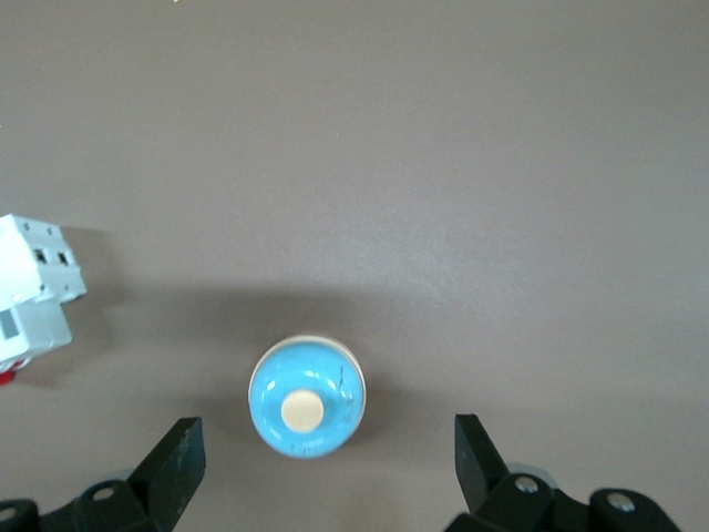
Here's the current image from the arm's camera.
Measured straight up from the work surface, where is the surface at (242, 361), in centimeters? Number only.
0
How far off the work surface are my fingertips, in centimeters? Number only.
8
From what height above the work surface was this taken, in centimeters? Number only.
25
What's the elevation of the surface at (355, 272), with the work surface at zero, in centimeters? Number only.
0
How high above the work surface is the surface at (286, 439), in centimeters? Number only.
3
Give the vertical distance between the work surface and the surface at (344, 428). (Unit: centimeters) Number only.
3
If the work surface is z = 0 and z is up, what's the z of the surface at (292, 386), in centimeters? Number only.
3
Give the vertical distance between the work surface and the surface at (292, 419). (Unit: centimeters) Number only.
3
